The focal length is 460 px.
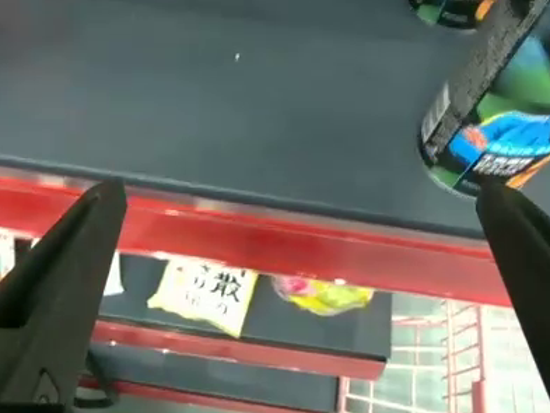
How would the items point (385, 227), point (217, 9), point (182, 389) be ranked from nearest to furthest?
1. point (385, 227)
2. point (217, 9)
3. point (182, 389)

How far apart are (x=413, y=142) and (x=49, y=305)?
0.233 metres

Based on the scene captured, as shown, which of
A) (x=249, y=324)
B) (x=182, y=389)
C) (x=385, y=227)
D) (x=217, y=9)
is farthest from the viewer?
(x=182, y=389)

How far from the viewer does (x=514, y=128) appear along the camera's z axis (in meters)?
0.201

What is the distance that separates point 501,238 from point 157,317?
58.1 cm

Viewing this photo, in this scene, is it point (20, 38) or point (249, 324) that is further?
point (249, 324)

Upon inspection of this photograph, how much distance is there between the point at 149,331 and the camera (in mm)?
634

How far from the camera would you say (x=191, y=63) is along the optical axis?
0.959 ft

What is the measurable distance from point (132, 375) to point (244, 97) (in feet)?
2.809

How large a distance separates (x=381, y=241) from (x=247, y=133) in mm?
97

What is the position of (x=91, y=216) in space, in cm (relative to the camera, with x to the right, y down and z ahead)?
(-4.1, 0.2, 10.2)

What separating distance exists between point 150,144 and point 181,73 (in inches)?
2.22

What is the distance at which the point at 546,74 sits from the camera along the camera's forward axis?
0.573 feet

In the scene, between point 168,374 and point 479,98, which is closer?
point 479,98

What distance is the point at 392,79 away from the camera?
0.974 feet

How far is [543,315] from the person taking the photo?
9.6 cm

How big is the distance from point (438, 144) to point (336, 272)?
8.9 centimetres

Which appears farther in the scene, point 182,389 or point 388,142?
point 182,389

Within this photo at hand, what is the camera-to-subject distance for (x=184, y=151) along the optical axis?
260 mm

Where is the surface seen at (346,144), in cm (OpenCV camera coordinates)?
(4.1, -3.6, 27.0)

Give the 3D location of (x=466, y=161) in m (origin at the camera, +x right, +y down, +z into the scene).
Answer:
(0.095, -0.022, 0.233)

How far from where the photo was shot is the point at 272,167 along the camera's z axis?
0.851 ft

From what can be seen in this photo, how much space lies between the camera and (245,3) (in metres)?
0.322
